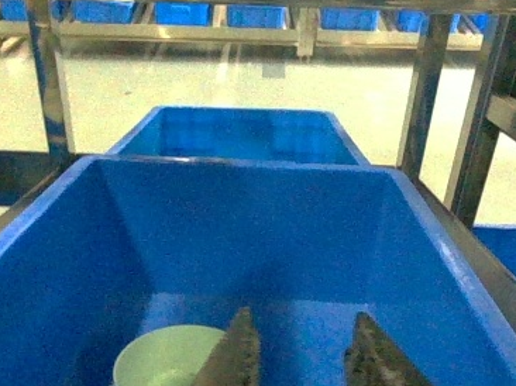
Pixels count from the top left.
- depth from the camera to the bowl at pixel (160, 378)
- 20.4 inches
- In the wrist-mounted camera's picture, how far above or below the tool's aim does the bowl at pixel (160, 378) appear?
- down by 13.1 inches
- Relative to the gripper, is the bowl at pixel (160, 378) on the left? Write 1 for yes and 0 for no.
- 1
